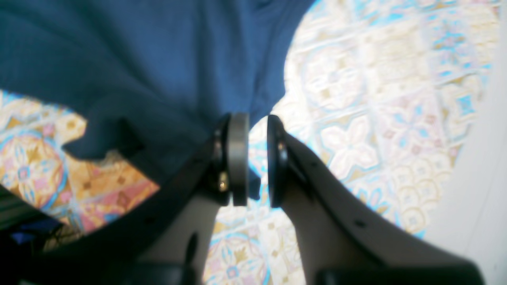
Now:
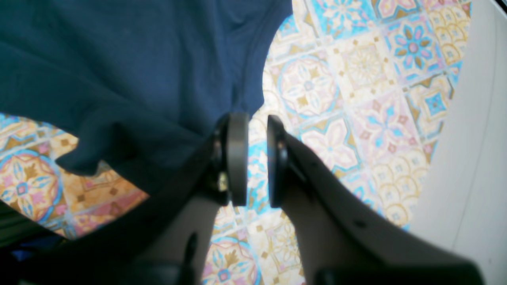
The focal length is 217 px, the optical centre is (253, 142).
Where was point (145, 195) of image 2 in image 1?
[154, 186]
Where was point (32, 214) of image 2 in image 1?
[34, 201]
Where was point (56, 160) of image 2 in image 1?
[61, 147]
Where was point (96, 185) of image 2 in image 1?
[104, 172]
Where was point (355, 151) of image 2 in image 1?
[376, 150]
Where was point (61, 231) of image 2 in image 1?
[66, 219]
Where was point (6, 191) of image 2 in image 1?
[6, 175]
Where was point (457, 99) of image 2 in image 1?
[486, 103]
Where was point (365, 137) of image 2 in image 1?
[388, 136]
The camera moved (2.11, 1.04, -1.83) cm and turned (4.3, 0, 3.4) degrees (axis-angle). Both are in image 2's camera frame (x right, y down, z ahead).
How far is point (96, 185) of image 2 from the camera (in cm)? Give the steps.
In image 1: (104, 172)
Lens distortion: small
With the camera's turn undone = (104, 172) rotated by (-4.3, 0, -3.4) degrees = (104, 198)
Shift in y = 198 − 185 = 13 px
Pixels from centre = 198 − 142 = 56 px
Depth = (focal length × move down − pixels from centre × move ahead) ÷ shift = (217 × 1.04 − 56 × (-1.83)) ÷ 13 = (225.68 − (-102.48)) ÷ 13 = 328.16 ÷ 13 = 25.2 cm
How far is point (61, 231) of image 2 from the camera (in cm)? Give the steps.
In image 1: (66, 219)
Lens distortion: small
With the camera's turn undone = (66, 219) rotated by (-4.3, 0, -3.4) degrees = (66, 249)
Shift in y = 249 − 231 = 18 px
Pixels from centre = 249 − 142 = 107 px
Depth = (focal length × move down − pixels from centre × move ahead) ÷ shift = (217 × 1.04 − 107 × (-1.83)) ÷ 18 = (225.68 − (-195.81)) ÷ 18 = 421.49 ÷ 18 = 23.4 cm
